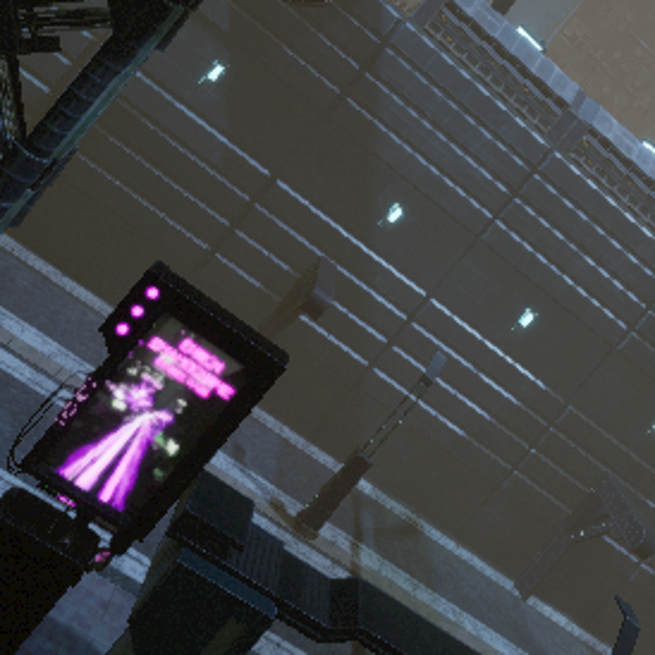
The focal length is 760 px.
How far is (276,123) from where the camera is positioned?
73.8ft

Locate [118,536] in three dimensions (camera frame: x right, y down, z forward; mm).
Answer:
(-2691, 2706, 11999)

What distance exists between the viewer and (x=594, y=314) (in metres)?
23.9

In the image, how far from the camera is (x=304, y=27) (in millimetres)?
21343

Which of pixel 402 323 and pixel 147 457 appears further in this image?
pixel 402 323

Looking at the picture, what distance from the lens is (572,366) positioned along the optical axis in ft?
81.3

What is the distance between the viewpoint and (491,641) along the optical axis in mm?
22969

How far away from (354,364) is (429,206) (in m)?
5.42

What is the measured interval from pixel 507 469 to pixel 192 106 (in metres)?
15.2

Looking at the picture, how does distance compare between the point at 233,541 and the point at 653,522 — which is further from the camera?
the point at 653,522

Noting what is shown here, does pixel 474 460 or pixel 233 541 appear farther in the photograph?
pixel 474 460

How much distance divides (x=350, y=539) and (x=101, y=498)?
1162cm

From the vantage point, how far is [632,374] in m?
24.8

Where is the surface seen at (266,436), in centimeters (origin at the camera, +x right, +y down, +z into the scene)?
(-153, 295, 2411)

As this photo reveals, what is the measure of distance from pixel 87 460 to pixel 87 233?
523 inches

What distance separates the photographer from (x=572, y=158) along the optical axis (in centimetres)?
2327

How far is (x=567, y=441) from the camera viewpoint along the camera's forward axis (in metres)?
25.4

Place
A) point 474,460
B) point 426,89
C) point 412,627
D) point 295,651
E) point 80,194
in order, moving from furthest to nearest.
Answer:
point 474,460 > point 80,194 > point 426,89 > point 295,651 > point 412,627

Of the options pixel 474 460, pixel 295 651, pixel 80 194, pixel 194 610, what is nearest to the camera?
pixel 194 610

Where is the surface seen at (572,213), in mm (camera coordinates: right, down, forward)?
(7695, -3538, 22876)

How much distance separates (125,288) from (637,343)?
16.0m

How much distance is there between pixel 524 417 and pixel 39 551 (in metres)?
16.6

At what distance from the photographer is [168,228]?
76.8ft
